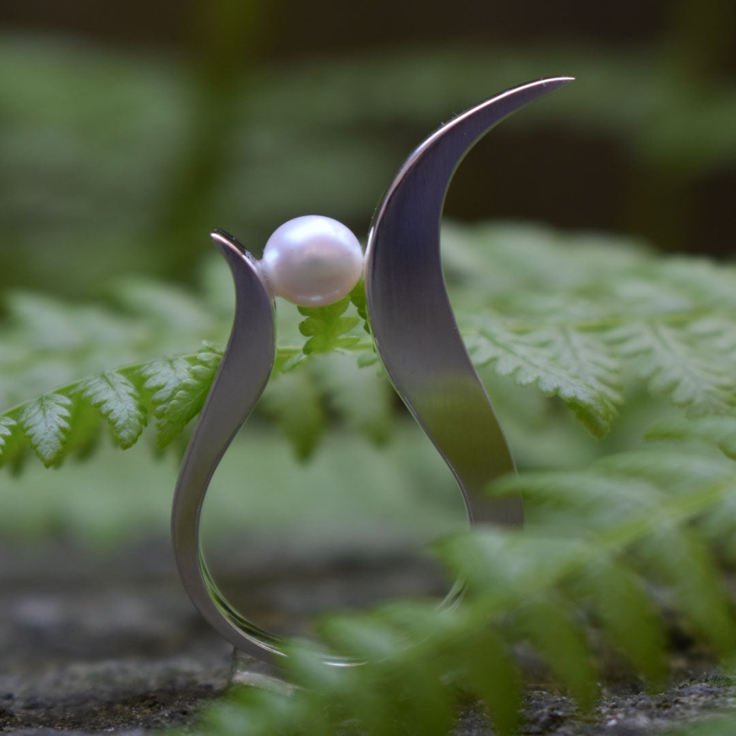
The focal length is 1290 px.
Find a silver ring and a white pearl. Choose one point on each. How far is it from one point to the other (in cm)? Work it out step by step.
Silver ring: at (396, 341), depth: about 8.1 cm
White pearl: at (312, 260), depth: about 8.0 cm
Difference in the image plane: about 0.7 cm
Depth difference = 8.1 - 8.0 = 0.1 cm
Total distance = sqrt(difference in the image plane^2 + depth difference^2) = sqrt(0.7^2 + 0.1^2) = 0.7 cm
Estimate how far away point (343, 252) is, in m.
0.081
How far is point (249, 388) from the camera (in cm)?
8.0
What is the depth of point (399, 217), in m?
0.081
